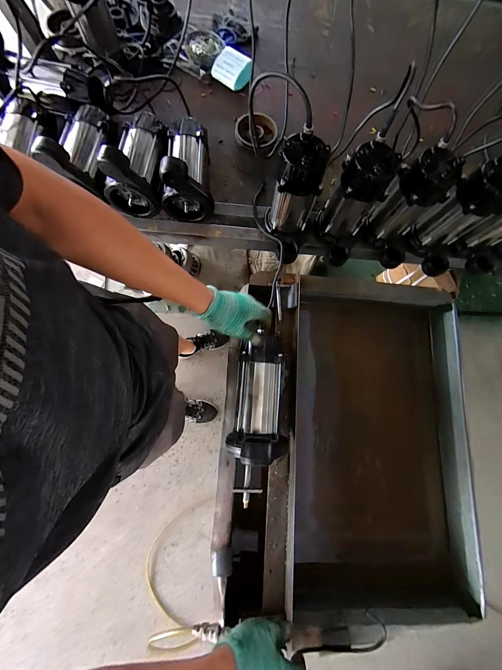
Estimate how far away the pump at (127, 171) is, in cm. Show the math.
Edge pixels: (139, 113), (133, 216)
Actual size ≈ 24.8 cm
Apparent size = √((139 - 133)² + (216 - 113)²) = 103 px
Focal length ≈ 250 px
Depth = focal length × actual size / apparent size = 250 × 24.8 / 103 = 60.2 cm
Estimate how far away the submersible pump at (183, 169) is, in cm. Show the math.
Edge pixels: (182, 118), (192, 223)
Actual size ≈ 25.2 cm
Apparent size = √((192 - 182)² + (223 - 118)²) = 105 px
Depth = focal length × actual size / apparent size = 250 × 25.2 / 105 = 60.0 cm
